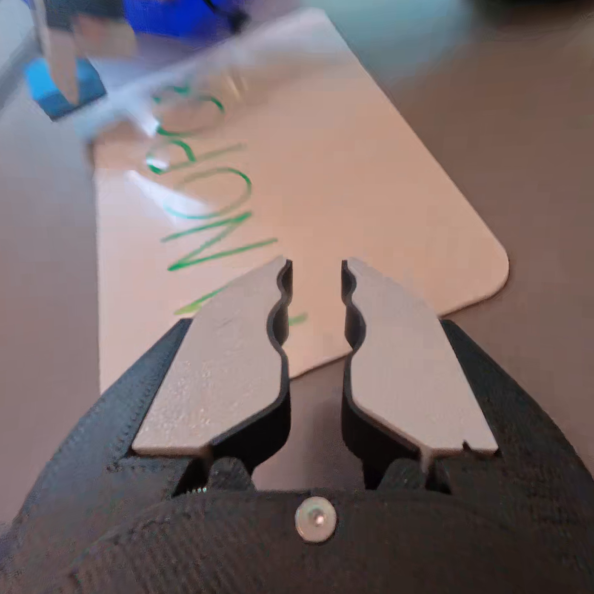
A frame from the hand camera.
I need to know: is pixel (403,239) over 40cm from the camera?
No

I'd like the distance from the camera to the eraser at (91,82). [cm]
That's 28.0cm.

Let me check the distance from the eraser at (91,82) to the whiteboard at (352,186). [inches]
Estimated: 9.1in.

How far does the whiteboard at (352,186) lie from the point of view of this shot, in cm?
About 21.6cm from the camera.

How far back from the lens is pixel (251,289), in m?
It's 0.108m away.

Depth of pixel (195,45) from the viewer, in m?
Roughly 0.340m.

